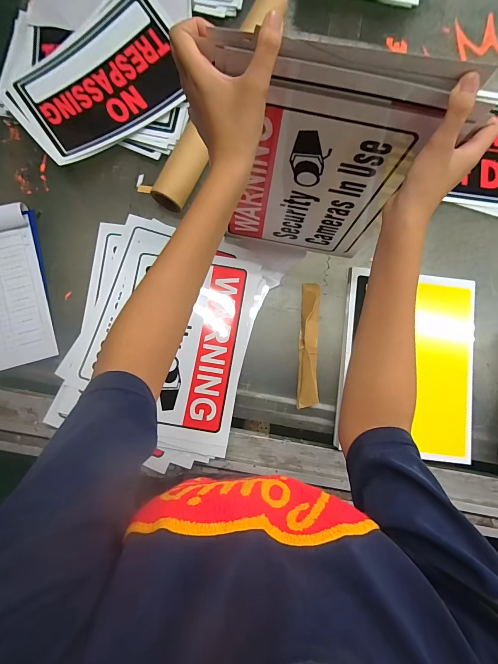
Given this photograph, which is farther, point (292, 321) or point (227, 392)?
point (292, 321)

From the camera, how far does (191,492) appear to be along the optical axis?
26.4 cm

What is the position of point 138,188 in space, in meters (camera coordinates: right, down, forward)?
(-0.234, -0.304, 0.675)

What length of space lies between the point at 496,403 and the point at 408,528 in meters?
0.525

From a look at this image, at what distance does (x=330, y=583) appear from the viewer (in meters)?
0.203

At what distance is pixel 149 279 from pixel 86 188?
1.653 ft

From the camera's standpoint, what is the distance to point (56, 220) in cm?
66.0

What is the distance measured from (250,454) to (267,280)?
0.344 m

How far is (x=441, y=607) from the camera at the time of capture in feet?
0.659

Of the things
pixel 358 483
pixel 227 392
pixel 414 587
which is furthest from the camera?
pixel 227 392

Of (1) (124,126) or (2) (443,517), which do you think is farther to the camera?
(1) (124,126)

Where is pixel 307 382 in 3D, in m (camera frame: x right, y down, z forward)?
(0.113, 0.097, 0.613)

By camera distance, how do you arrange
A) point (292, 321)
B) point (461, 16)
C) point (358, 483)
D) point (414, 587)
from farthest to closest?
point (461, 16) > point (292, 321) > point (358, 483) > point (414, 587)

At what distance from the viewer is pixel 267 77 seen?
0.277 metres

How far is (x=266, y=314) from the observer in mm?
640

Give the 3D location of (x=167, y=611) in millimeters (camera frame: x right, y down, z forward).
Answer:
(-43, 149, 170)

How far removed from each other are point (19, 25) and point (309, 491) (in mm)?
1090

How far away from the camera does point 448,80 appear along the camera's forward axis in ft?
0.922

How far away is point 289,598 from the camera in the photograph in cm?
18.8

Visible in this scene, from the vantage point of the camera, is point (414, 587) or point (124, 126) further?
point (124, 126)

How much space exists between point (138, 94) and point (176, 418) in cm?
66.5

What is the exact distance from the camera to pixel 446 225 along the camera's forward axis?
2.215 ft

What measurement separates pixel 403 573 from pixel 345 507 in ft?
0.211
